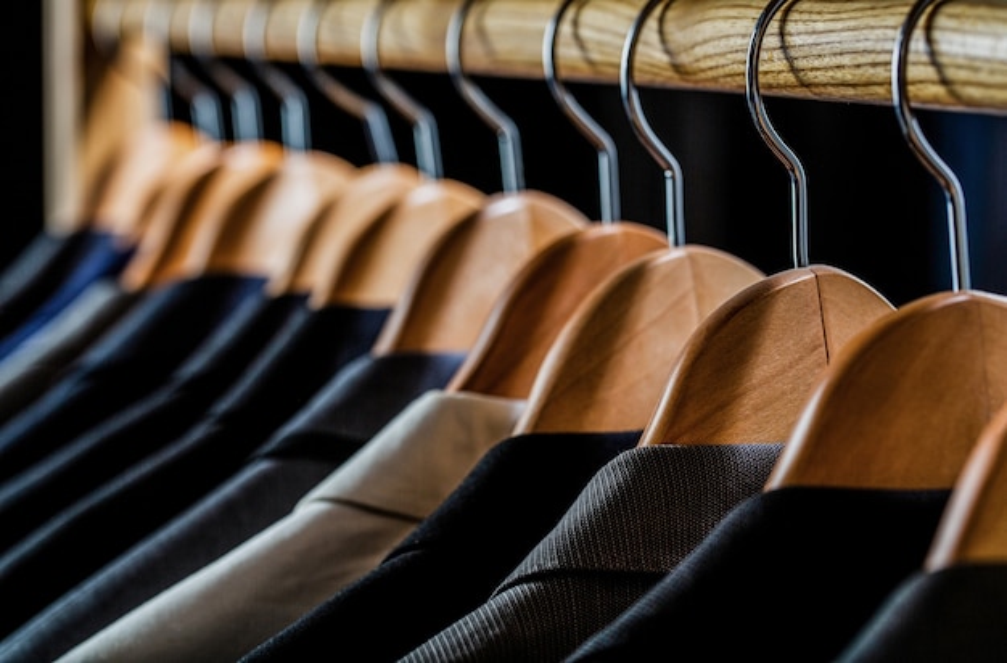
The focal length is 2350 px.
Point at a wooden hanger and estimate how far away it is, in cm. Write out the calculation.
Position in the image: (473, 271)
Opposite edges: (377, 353), (554, 197)
Apparent size = sqrt((554 - 377)^2 + (353 - 197)^2) = 236 px
Real size ≈ 11.2 cm
Depth = focal length * real size / apparent size = 2350 * 11.2 / 236 = 111.5 cm
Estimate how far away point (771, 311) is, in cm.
89.9
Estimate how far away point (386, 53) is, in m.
1.24
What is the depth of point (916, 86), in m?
0.85
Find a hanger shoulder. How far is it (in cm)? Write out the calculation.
Position in the image: (631, 340)
Opposite edges: (518, 430), (724, 253)
Apparent size = sqrt((724 - 518)^2 + (430 - 253)^2) = 272 px
Real size ≈ 11.3 cm
Depth = focal length * real size / apparent size = 2350 * 11.3 / 272 = 97.6 cm
